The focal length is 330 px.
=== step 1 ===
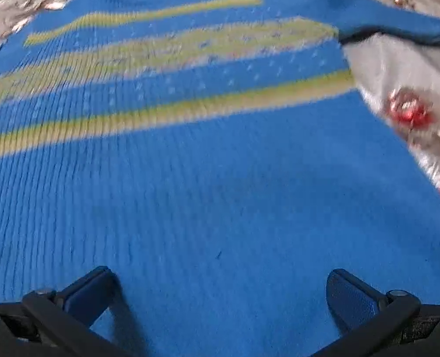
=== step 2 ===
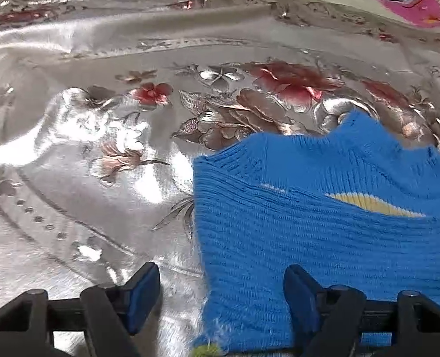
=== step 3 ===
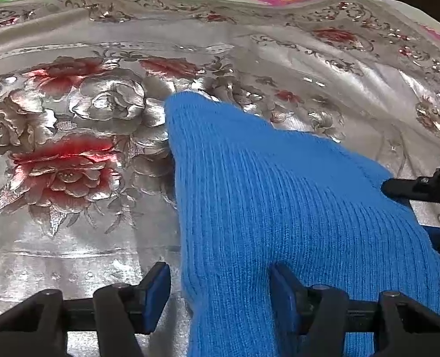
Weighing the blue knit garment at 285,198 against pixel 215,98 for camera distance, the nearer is the blue knit garment at 285,198.
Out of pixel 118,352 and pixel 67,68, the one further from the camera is pixel 67,68.
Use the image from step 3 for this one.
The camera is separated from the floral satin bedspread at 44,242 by 19 cm.
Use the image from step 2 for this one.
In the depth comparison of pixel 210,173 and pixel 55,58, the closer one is pixel 210,173.
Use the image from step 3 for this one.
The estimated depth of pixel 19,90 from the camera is 30 cm.
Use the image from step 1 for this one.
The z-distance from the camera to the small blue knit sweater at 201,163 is 21 cm.
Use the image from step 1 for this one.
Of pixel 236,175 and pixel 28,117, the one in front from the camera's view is pixel 236,175.
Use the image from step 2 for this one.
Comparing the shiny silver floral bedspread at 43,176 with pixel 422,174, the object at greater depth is pixel 422,174.
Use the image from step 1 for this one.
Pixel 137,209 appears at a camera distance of 18 cm.
